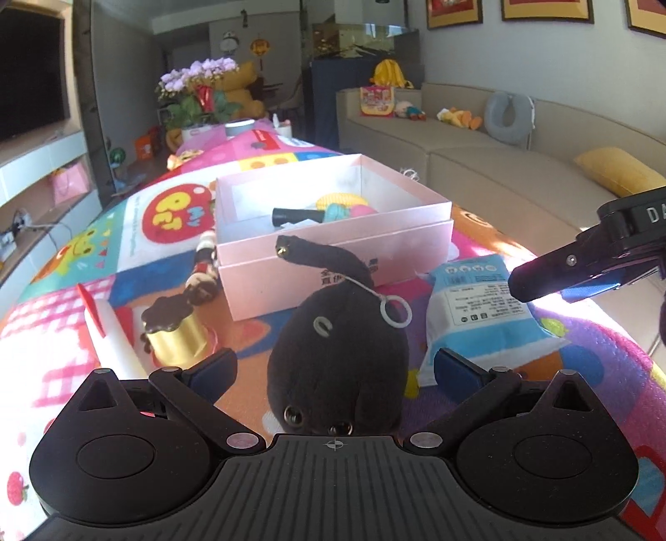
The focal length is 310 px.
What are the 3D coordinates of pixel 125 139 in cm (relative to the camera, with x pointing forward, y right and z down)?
(289.7, -253.9, -164.8)

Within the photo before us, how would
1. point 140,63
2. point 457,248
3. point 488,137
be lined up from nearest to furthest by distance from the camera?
point 457,248 < point 488,137 < point 140,63

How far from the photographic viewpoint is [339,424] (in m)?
0.112

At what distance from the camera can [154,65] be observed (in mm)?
3637

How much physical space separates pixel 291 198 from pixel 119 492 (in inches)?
15.42

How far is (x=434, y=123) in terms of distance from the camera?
5.275 ft

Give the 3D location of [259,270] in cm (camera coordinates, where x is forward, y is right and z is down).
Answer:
(22.1, -5.4, -0.4)

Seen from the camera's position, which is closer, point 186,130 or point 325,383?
point 325,383

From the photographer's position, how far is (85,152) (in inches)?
70.39

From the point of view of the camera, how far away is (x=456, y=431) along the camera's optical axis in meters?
0.063

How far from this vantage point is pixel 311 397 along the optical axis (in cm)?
11.9

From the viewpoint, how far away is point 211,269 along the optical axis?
0.262 meters

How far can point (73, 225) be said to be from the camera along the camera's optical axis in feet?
5.191

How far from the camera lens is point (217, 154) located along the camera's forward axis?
498mm

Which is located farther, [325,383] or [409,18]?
[409,18]

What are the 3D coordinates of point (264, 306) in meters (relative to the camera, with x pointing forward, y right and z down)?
(0.240, -0.054, 0.025)

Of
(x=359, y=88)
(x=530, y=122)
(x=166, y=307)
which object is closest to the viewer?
(x=166, y=307)

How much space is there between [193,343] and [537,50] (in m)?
2.045

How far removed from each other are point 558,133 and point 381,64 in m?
1.550

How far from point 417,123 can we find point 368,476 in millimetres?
1899

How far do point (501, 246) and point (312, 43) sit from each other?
102.59 inches

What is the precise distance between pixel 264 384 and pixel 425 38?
9.573 feet
